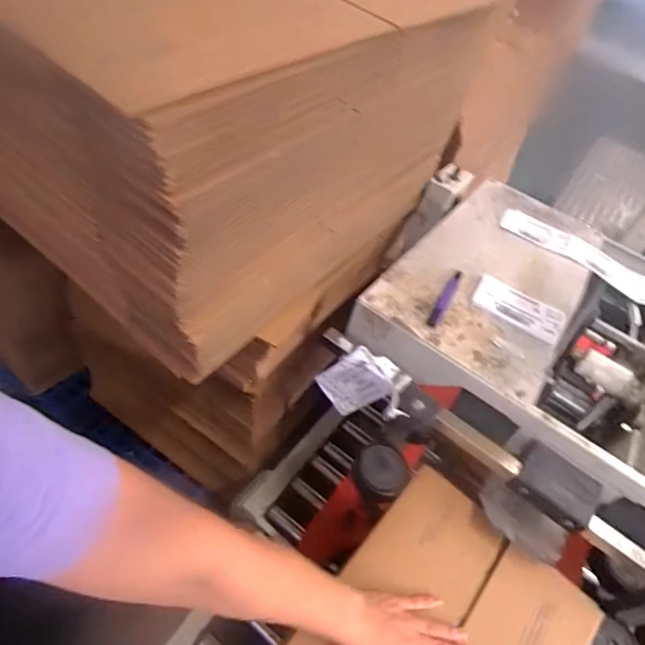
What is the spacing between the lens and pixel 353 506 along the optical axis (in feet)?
2.762

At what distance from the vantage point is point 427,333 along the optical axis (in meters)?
0.630

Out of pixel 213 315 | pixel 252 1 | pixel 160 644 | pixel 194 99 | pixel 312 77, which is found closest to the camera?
pixel 194 99

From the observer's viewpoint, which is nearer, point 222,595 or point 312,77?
point 222,595

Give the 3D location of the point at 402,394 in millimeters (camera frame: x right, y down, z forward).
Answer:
(108, 97, 612)

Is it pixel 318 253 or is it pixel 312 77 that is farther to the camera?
pixel 318 253

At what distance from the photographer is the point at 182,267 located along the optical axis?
43.6cm

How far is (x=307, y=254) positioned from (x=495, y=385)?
304 mm

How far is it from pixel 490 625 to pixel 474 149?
3.311ft

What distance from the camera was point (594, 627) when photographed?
540mm

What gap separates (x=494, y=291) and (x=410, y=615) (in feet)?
1.512

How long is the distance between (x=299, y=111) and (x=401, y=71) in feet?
0.598

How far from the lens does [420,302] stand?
66.7cm

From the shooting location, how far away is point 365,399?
65.9cm

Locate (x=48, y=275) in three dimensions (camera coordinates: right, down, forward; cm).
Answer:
(-61.9, -10.5, 102.8)

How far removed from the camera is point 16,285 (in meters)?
1.026

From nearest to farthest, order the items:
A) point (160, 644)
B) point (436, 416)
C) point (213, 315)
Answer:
point (213, 315) < point (436, 416) < point (160, 644)

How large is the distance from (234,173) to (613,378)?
0.576 m

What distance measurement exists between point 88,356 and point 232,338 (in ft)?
2.468

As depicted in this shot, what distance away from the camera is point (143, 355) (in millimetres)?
1123

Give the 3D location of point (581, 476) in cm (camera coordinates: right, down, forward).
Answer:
(32.8, 19.5, 57.5)

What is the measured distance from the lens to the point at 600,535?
536 mm
